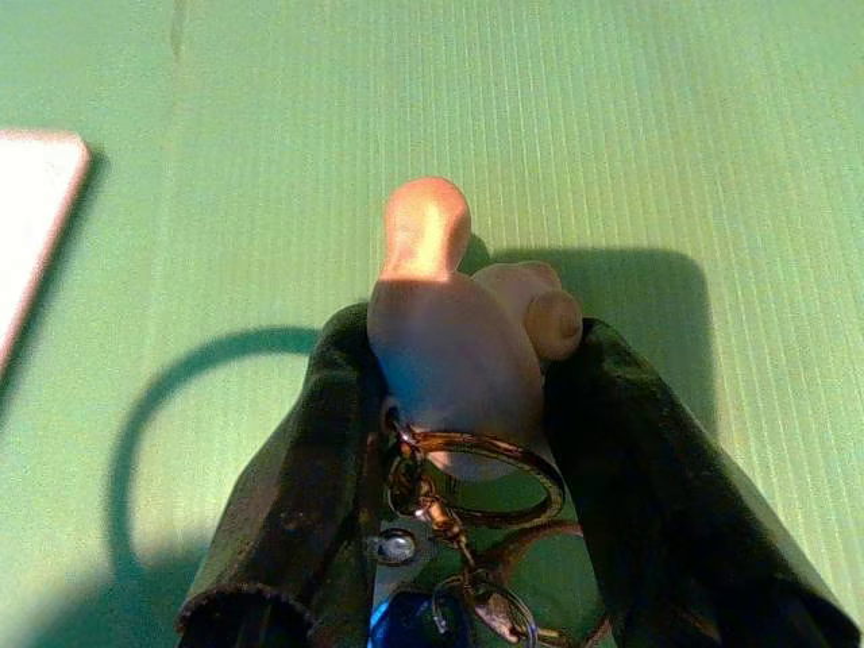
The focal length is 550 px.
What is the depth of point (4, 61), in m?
0.142
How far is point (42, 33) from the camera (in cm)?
14.4
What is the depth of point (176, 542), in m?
0.103
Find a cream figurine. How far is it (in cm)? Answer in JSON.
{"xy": [463, 344], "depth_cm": 8.3}
